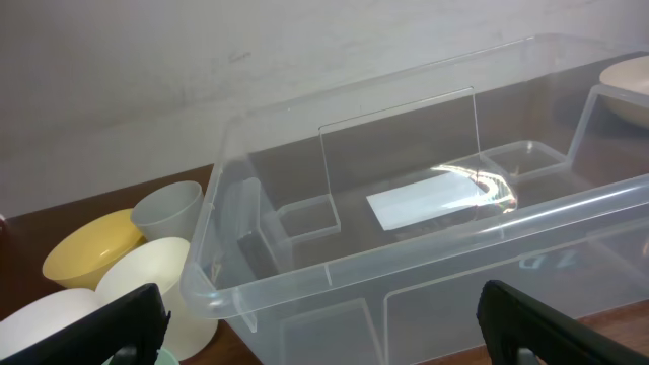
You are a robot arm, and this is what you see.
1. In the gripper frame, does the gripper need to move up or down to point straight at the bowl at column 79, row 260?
Down.
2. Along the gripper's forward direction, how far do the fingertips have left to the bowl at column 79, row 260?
Roughly 9.6 inches.
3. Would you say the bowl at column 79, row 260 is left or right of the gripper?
Left.
